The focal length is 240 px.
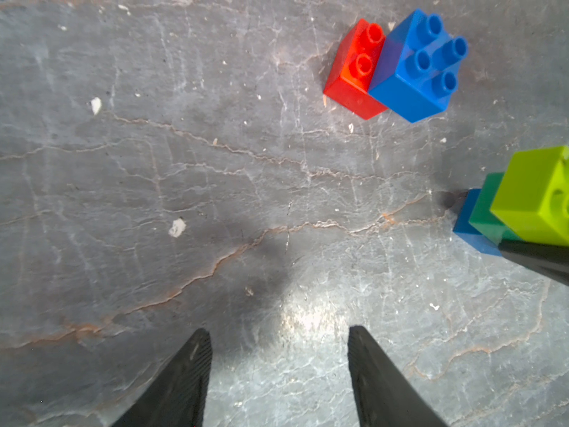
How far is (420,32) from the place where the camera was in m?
0.103

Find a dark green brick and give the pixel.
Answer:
(485, 211)

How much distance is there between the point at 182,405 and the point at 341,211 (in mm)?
107

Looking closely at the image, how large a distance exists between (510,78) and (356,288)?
191mm

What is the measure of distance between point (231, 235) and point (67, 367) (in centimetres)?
8.5

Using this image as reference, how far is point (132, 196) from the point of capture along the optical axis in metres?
0.104

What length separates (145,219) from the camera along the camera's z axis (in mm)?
106

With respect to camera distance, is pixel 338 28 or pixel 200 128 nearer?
pixel 200 128

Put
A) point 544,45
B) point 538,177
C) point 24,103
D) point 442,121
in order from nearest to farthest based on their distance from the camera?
point 24,103 < point 538,177 < point 442,121 < point 544,45

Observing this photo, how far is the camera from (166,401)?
6.7 cm

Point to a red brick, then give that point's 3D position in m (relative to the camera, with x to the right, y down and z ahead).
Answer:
(355, 73), at (0.034, -0.063, 0.114)

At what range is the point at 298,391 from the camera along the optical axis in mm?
133

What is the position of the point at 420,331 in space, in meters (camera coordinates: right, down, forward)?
(0.088, 0.071, 0.159)

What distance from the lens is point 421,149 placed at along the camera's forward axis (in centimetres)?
15.6

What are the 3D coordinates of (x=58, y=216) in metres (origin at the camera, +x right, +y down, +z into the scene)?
(-0.094, 0.001, 0.096)

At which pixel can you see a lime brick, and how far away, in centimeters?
[543,199], 11.1 centimeters

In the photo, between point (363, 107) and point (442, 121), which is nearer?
point (363, 107)

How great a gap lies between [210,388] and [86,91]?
139 mm

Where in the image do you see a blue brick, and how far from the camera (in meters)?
(466, 227), 0.160 meters

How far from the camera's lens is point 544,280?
200 mm

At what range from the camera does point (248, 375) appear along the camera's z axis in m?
0.123
